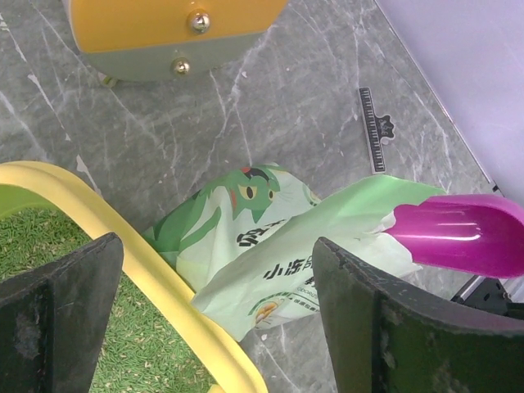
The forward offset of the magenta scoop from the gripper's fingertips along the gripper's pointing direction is 6.1 cm.
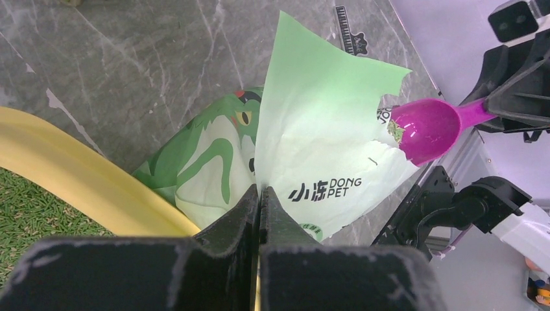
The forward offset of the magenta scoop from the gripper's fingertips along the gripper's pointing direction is 11.1 cm.
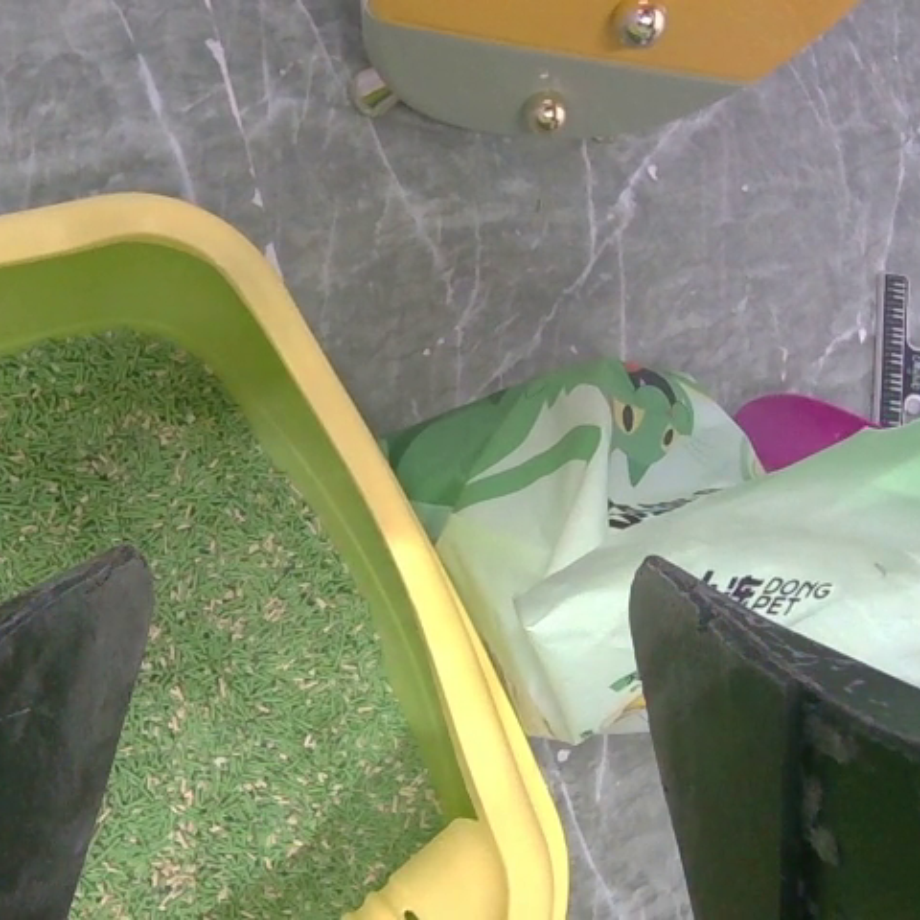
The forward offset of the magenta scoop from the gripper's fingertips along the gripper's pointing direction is 25.1 cm.
